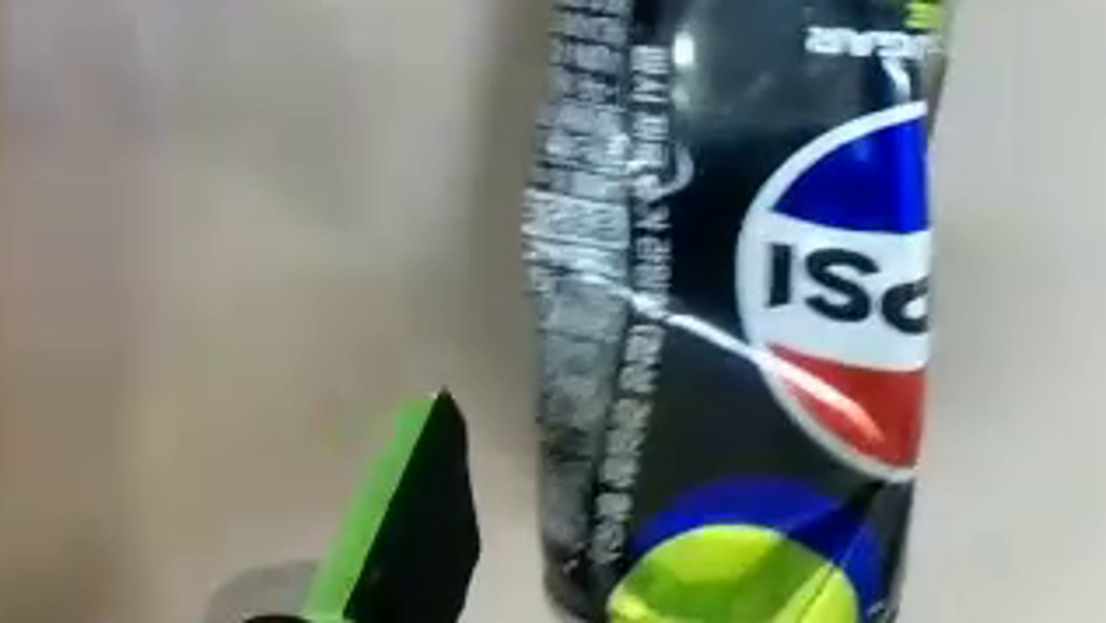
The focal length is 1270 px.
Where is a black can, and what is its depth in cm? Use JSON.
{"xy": [726, 225], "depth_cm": 14.9}
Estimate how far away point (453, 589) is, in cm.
13.1
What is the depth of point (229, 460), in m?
0.179
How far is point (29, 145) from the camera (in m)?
0.164
